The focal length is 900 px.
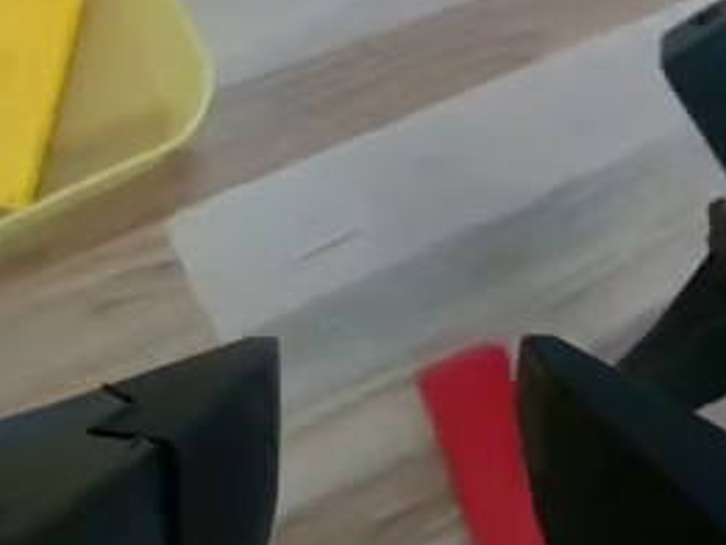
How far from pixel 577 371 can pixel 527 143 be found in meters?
0.230

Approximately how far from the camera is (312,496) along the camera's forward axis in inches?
11.59

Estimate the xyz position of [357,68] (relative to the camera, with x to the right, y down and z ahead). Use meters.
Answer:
(-0.002, -0.070, 0.304)

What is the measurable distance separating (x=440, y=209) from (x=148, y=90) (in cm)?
10.5

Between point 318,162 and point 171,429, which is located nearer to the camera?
point 171,429

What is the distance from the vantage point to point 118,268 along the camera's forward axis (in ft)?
0.932

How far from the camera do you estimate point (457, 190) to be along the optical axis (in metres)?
0.309

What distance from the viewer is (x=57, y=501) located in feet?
0.163

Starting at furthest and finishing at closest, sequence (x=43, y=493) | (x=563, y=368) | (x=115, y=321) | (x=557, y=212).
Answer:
(x=557, y=212) > (x=115, y=321) > (x=563, y=368) > (x=43, y=493)

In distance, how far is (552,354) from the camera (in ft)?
0.330

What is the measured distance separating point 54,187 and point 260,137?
0.068 meters

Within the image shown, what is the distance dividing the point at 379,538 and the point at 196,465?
9.41 inches

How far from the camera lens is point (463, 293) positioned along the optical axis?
30.8 cm

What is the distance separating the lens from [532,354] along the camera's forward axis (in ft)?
0.336

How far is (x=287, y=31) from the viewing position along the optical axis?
299mm

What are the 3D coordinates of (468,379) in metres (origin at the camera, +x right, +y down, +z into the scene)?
(0.035, 0.035, 0.307)

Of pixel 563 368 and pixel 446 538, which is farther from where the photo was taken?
pixel 446 538

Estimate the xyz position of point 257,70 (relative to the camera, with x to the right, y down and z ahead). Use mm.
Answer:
(-35, -67, 296)

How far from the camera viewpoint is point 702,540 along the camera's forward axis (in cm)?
6.7

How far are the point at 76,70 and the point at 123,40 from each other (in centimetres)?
1.8

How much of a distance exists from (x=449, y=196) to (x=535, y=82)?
2.06 inches

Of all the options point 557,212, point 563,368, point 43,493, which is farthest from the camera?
point 557,212

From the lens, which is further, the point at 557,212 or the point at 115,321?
the point at 557,212
